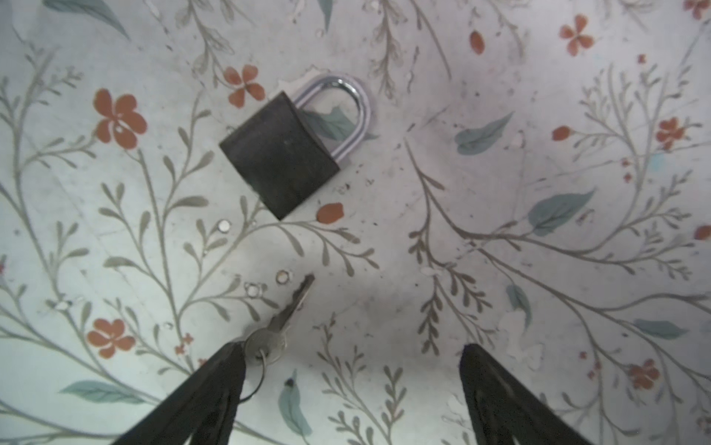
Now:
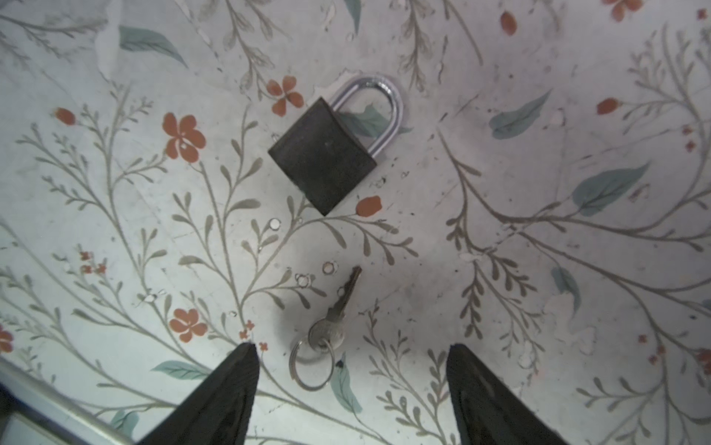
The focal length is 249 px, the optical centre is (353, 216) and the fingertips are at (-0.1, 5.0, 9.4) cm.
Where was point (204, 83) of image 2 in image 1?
[150, 61]
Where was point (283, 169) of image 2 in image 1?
[236, 165]
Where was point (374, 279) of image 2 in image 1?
[332, 291]
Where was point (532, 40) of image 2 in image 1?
[498, 62]
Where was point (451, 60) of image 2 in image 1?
[421, 71]
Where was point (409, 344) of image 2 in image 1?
[365, 360]
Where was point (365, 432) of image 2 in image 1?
out of view
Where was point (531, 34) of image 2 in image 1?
[497, 56]
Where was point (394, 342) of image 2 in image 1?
[350, 359]
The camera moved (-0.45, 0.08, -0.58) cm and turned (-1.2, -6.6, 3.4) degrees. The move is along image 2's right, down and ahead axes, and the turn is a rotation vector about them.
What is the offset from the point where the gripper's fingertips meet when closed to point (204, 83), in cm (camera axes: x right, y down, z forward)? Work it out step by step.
In image 1: (150, 61)
Lens distortion: small
With the camera's turn undone = (150, 61) rotated by (1.2, 6.6, -3.4) degrees = (184, 78)
Parallax in x = 184 − 204 = -20 px
Pixels from centre = 184 − 353 = -169 px
Depth = (focal length × move right − pixels from centre × move ahead) / parallax = (249 × (-0.45) − (-169) × (-0.58)) / (-20) = (-112.05 − 98.02) / (-20) = -210.07 / (-20) = 10.5 cm
Right of the camera ≈ -6.3 cm
Down from the camera ≈ -5.2 cm
Offset = (right, down, depth) − fingertips = (-6.3, -5.2, 10.5) − (-0.1, 5.0, 9.4) = (-6.2, -10.2, 1.1) cm
Between the fingers? no
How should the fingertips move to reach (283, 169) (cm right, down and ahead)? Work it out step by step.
In image 1: (236, 165)
Lens distortion: small
With the camera's turn undone = (236, 165) rotated by (1.2, 6.6, -3.4) degrees = (266, 168)
Parallax in x = 266 − 283 = -17 px
Pixels from centre = 266 − 353 = -87 px
Depth = (focal length × move right − pixels from centre × move ahead) / parallax = (249 × (-0.45) − (-87) × (-0.58)) / (-17) = (-112.05 − 50.46) / (-17) = -162.51 / (-17) = 9.6 cm
Right of the camera = (x − centre x) × depth / focal length = (283 − 353) × 9.6 / 249 = -2.7 cm
Down from the camera = (y − centre y) × depth / focal length = (169 − 216) × 9.6 / 249 = -1.8 cm
Offset = (right, down, depth) − fingertips = (-2.7, -1.8, 9.6) − (-0.1, 5.0, 9.4) = (-2.6, -6.8, 0.2) cm
Between the fingers? no
